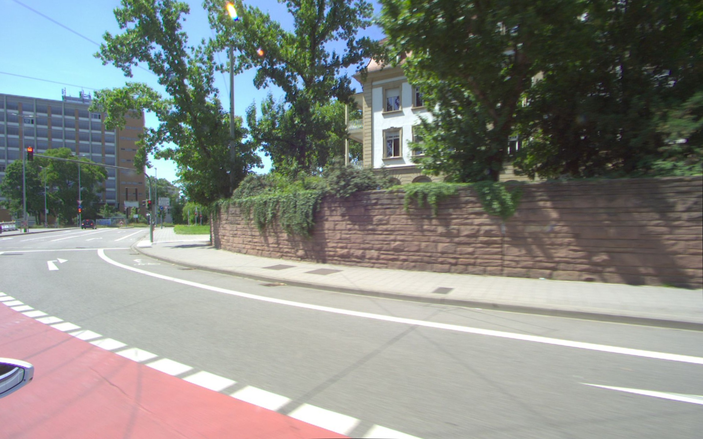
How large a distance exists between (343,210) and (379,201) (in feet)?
4.51

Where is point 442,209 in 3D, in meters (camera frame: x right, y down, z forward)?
(2.61, -0.48, 10.32)

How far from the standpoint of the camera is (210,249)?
19048 millimetres

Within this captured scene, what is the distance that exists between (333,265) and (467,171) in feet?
18.4

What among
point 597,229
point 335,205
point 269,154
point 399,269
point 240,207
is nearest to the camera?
point 597,229

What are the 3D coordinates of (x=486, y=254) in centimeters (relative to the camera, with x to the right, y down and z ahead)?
(365, 72, 974)

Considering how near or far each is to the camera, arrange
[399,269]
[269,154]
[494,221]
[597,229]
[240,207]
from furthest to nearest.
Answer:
[269,154], [240,207], [399,269], [494,221], [597,229]

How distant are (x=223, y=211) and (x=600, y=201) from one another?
15.7 meters

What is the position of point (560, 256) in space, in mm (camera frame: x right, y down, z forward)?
(5166, 717, 8928)

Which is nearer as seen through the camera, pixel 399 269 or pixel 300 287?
pixel 300 287

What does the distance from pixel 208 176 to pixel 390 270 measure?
15897 millimetres

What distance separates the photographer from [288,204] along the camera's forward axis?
13.6 m

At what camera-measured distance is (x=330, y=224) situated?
12492 mm

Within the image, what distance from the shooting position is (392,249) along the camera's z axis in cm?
1115

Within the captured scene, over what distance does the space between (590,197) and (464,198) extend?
2.94 meters

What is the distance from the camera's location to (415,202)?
35.2 ft

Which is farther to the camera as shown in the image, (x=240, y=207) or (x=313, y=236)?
(x=240, y=207)

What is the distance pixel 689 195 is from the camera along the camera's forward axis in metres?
7.78

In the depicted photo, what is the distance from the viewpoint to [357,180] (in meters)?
11.8

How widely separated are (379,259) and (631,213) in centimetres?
653

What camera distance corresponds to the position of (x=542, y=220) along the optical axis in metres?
9.07

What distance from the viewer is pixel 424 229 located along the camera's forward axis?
10583 millimetres

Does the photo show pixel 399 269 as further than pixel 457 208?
Yes
